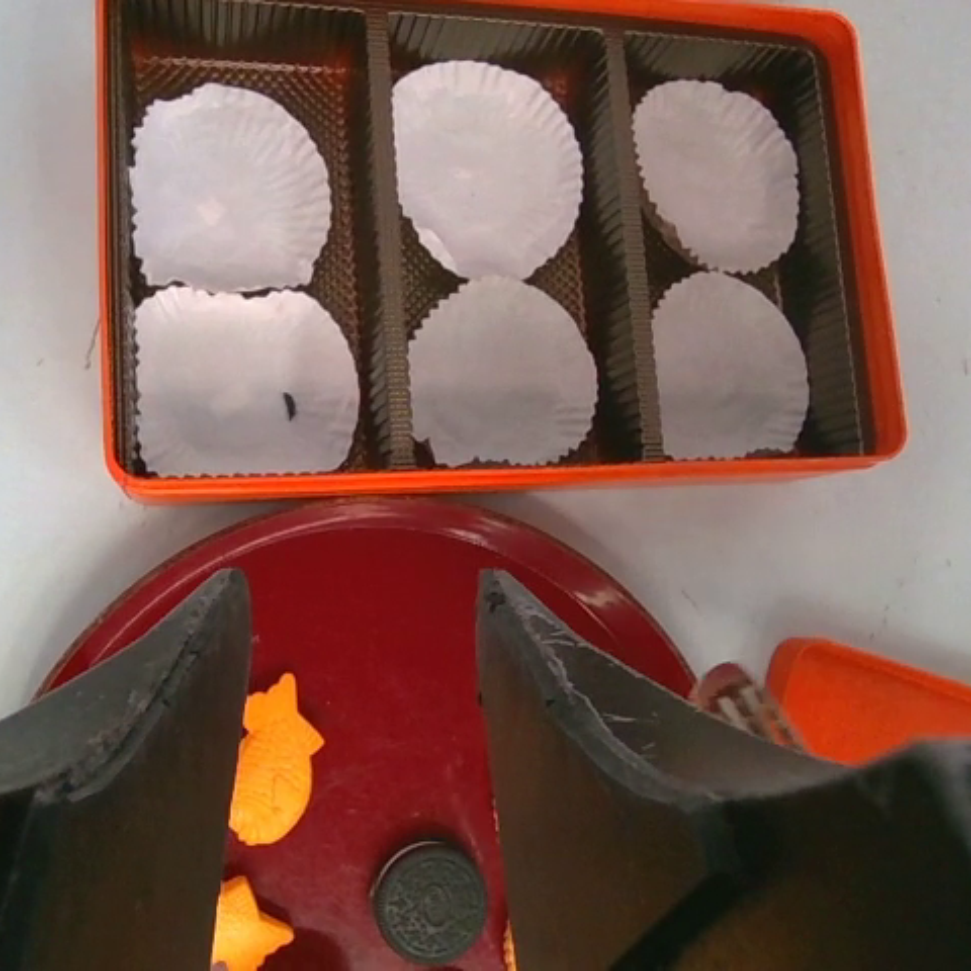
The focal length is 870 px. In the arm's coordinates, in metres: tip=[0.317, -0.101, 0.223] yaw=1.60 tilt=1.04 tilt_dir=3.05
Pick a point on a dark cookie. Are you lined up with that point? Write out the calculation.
Dark cookie: at (427, 899)
Where the gripper would land, going straight down: (260, 606)
Offset right in the picture ≈ 0.066 m
Offset up in the picture ≈ -0.113 m
Picture right, in the arm's axes = (cos(yaw), sin(yaw)) = (cos(1.60), sin(1.60)) = (-0.029, 1.000)
Picture up, in the arm's axes = (-sin(yaw), cos(yaw)) = (-1.000, -0.029)
Move = offset right * picture right + offset up * picture up = 0.066 * (-0.029, 1.000) + (-0.113) * (-1.000, -0.029) = (0.111, 0.069) m
Goal = tip + move = (0.317, -0.101) + (0.111, 0.069) = (0.428, -0.032) m
Distance to move = sqrt(0.111^2 + 0.069^2) = 0.131 m
Lined up (within 0.02 m)? 0.131 >= 0.02, so no
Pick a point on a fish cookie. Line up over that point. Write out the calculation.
Fish cookie: at (274, 759)
Where the gripper would land, going straight down: (260, 606)
Offset right in the picture ≈ 0.005 m
Offset up in the picture ≈ -0.059 m
Picture right, in the arm's axes = (cos(yaw), sin(yaw)) = (cos(1.60), sin(1.60)) = (-0.029, 1.000)
Picture up, in the arm's axes = (-sin(yaw), cos(yaw)) = (-1.000, -0.029)
Move = offset right * picture right + offset up * picture up = 0.005 * (-0.029, 1.000) + (-0.059) * (-1.000, -0.029) = (0.059, 0.007) m
Goal = tip + move = (0.317, -0.101) + (0.059, 0.007) = (0.376, -0.094) m
Distance to move = sqrt(0.059^2 + 0.007^2) = 0.059 m
Lined up to begin with (within 0.02 m)? 0.059 >= 0.02, so no
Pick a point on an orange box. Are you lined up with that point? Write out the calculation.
Orange box: at (874, 302)
Where the gripper would land, going straight down: (260, 606)
Offset right in the picture ≈ 0.253 m
Offset up in the picture ≈ 0.128 m
Picture right, in the arm's axes = (cos(yaw), sin(yaw)) = (cos(1.60), sin(1.60)) = (-0.029, 1.000)
Picture up, in the arm's axes = (-sin(yaw), cos(yaw)) = (-1.000, -0.029)
Move = offset right * picture right + offset up * picture up = 0.253 * (-0.029, 1.000) + 0.128 * (-1.000, -0.029) = (-0.135, 0.249) m
Goal = tip + move = (0.317, -0.101) + (-0.135, 0.249) = (0.182, 0.148) m
Distance to move = sqrt((-0.135)^2 + 0.249^2) = 0.283 m
Lined up (within 0.02 m)? 0.283 >= 0.02, so no
